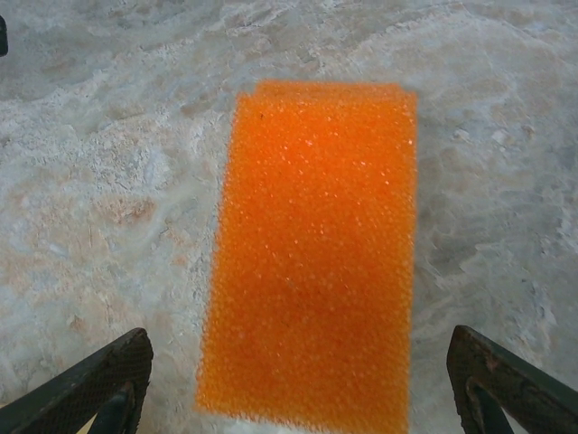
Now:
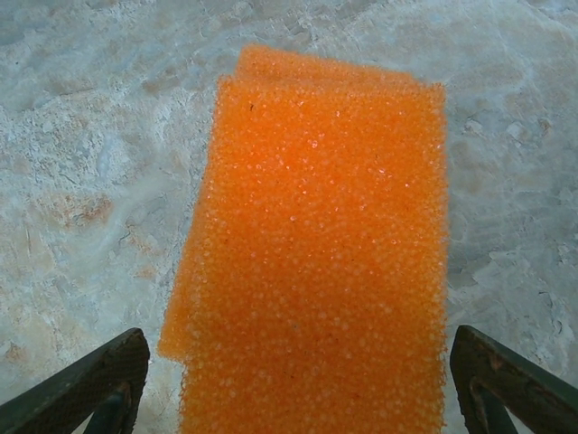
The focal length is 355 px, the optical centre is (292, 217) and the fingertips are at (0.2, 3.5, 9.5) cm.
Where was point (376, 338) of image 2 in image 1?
[356, 296]
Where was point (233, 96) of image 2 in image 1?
[248, 108]
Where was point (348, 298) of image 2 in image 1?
[333, 263]
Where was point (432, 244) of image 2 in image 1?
[403, 221]
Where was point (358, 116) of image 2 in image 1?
[345, 120]
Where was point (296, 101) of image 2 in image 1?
[296, 110]
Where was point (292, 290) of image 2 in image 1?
[289, 257]
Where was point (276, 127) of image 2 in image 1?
[280, 131]
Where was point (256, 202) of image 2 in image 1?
[263, 190]
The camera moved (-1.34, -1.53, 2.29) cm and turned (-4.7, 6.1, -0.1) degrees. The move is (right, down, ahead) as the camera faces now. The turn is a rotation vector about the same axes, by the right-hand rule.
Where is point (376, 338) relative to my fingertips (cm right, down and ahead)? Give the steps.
In image 1: (356, 296)
Lens distortion: small
Corrected for the turn = (356, 296) rotated by (4.7, -6.1, 0.1) degrees = (317, 265)
Disparity in y = 265 - 338 = -73 px
Pixels from centre = 265 - 217 = 48 px
Depth = (focal length · move down - pixels from centre · move ahead) / disparity = (355 · (-1.53) - 48 · 2.29) / (-73) = (-543.15 - 109.92) / (-73) = -653.07 / (-73) = 8.9 cm
Right of the camera = (x - centre x) · depth / focal length = (376 - 292) · 8.9 / 355 = 2.1 cm
Down from the camera = (y - centre y) · depth / focal length = (338 - 217) · 8.9 / 355 = 3.0 cm
From the fingertips = (right, down, depth) - fingertips = (2.1, 3.0, 8.9) - (0.2, 3.5, 9.5) = (1.9, -0.5, -0.6) cm
Between the fingers? yes
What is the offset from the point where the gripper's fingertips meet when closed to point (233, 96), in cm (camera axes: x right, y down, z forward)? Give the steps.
In image 1: (248, 108)
Lens distortion: small
Corrected for the turn = (248, 108) rotated by (4.7, -6.1, 0.1) degrees = (207, 73)
Disparity in x = 207 - 233 = -26 px
Pixels from centre = 207 - 292 = -85 px
Depth = (focal length · move right - pixels from centre · move ahead) / disparity = (355 · (-1.34) - (-85) · 2.29) / (-26) = (-475.7 - (-194.65)) / (-26) = -281.05 / (-26) = 10.8 cm
Right of the camera = (x - centre x) · depth / focal length = (233 - 292) · 10.8 / 355 = -1.8 cm
Down from the camera = (y - centre y) · depth / focal length = (96 - 217) · 10.8 / 355 = -3.7 cm
From the fingertips = (right, down, depth) - fingertips = (-1.8, -3.7, 10.8) - (0.2, 3.5, 9.5) = (-2.0, -7.2, 1.3) cm
Between the fingers? no
